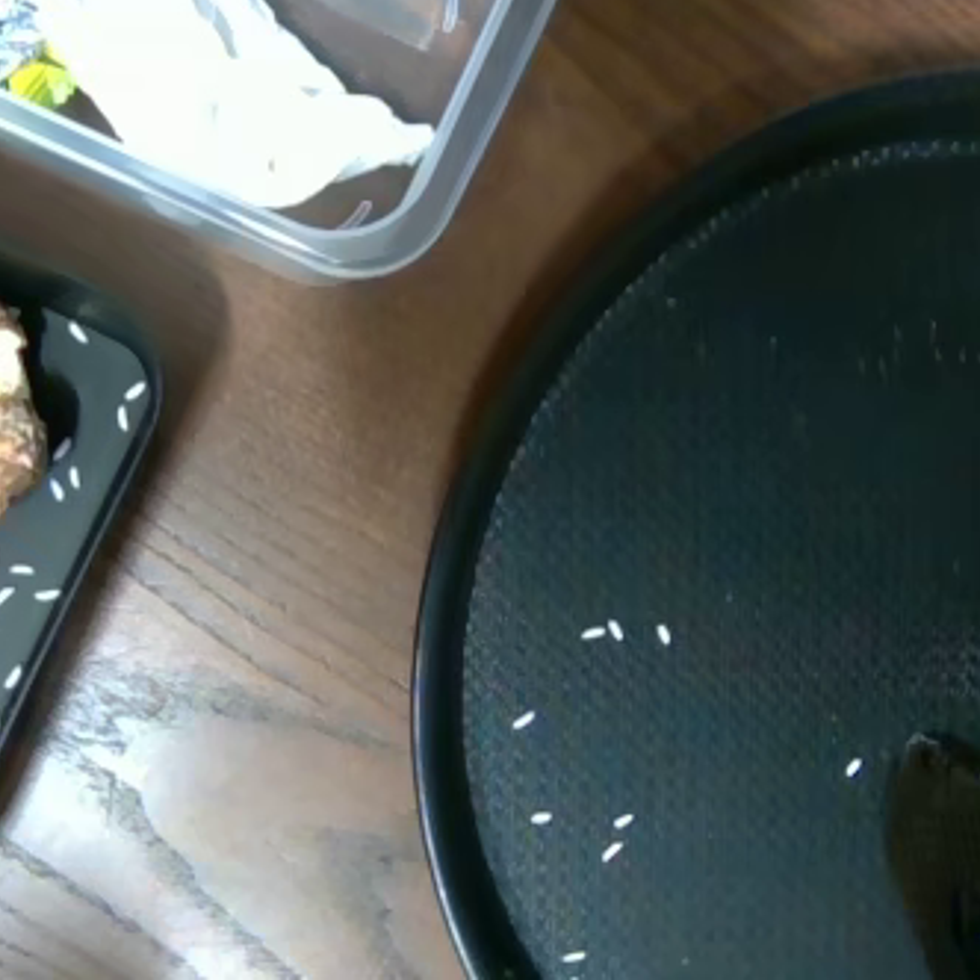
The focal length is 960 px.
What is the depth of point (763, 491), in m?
0.285
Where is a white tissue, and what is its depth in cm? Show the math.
Position in the image: (225, 104)
Endpoints: (146, 161), (268, 9)
Span in pixels = sqrt((268 - 146)^2 + (161 - 9)^2) = 195 px
True span ≈ 5.1 cm
Distance = focal length * true span / span in pixels = 960 * 5.1 / 195 = 25.1 cm
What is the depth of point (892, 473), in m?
0.290
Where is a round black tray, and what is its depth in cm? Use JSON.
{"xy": [795, 464], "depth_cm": 28.6}
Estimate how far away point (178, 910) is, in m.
0.267
